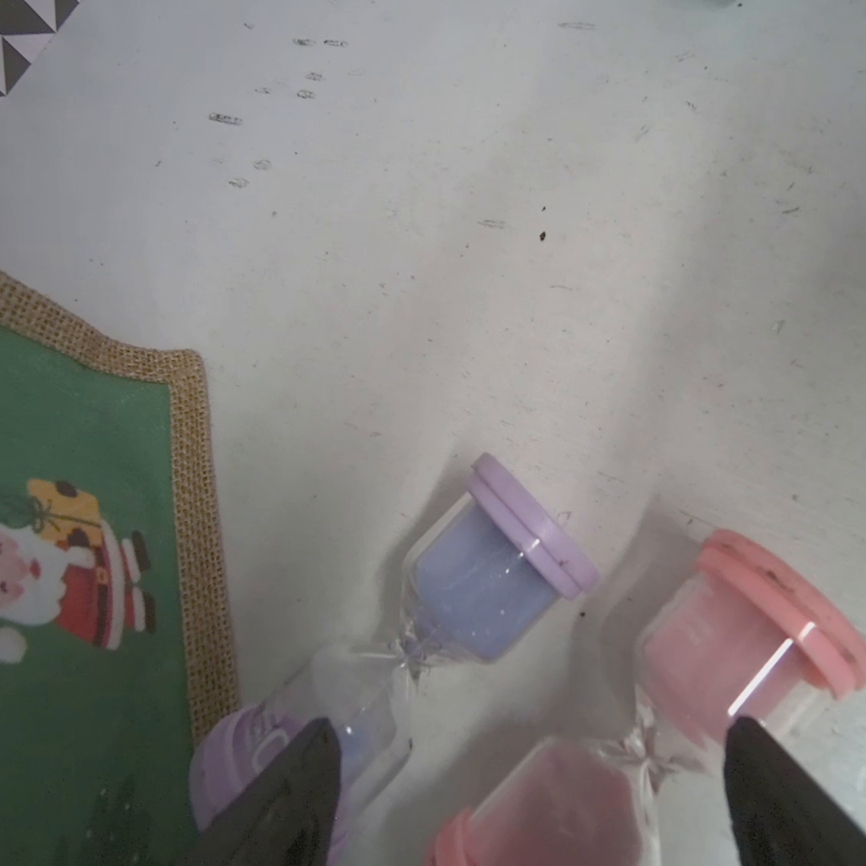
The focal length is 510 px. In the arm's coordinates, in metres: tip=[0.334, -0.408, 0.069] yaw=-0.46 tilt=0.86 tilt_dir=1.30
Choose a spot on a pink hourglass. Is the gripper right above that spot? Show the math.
Pink hourglass: at (731, 647)
Going straight down, the gripper lands at: (536, 693)
Gap right in the image ≈ 0.048 m
Gap up in the image ≈ 0.011 m
Image right, in the arm's axes = (cos(yaw), sin(yaw)) = (cos(-0.46), sin(-0.46)) = (0.896, -0.444)
Image up, in the arm's axes = (-sin(yaw), cos(yaw)) = (0.444, 0.896)
Move = gap right · image right + gap up · image up = 0.048 · (0.896, -0.444) + 0.011 · (0.444, 0.896) = (0.048, -0.011) m
Goal = tip + move = (0.334, -0.408) + (0.048, -0.011) = (0.382, -0.419) m
Length of the move = √(0.048² + (-0.011)²) = 0.049 m
Lined up (within 0.02 m)? 0.049 ≥ 0.02, so no
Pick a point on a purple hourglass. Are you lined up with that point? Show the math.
Purple hourglass: at (486, 576)
Going straight down, the gripper lands at: (536, 693)
Gap right in the image ≈ -0.008 m
Gap up in the image ≈ 0.026 m
Image right, in the arm's axes = (cos(yaw), sin(yaw)) = (cos(-0.46), sin(-0.46)) = (0.896, -0.444)
Image up, in the arm's axes = (-sin(yaw), cos(yaw)) = (0.444, 0.896)
Move = gap right · image right + gap up · image up = -0.008 · (0.896, -0.444) + 0.026 · (0.444, 0.896) = (0.004, 0.027) m
Goal = tip + move = (0.334, -0.408) + (0.004, 0.027) = (0.338, -0.381) m
Length of the move = √(0.004² + 0.027²) = 0.027 m
Lined up (within 0.02 m)? 0.027 ≥ 0.02, so no
